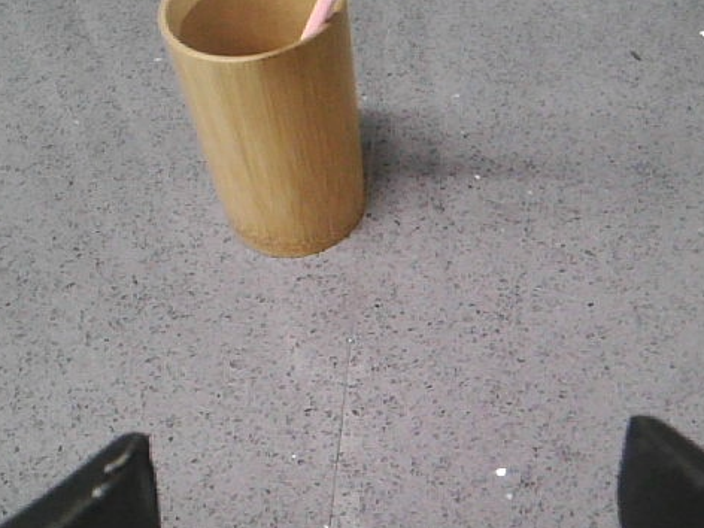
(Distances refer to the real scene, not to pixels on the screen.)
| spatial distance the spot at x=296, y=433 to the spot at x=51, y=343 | 5.4 in |
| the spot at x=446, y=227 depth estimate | 15.9 in |
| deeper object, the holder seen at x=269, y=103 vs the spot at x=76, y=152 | the spot at x=76, y=152 |
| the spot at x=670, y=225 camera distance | 15.5 in |
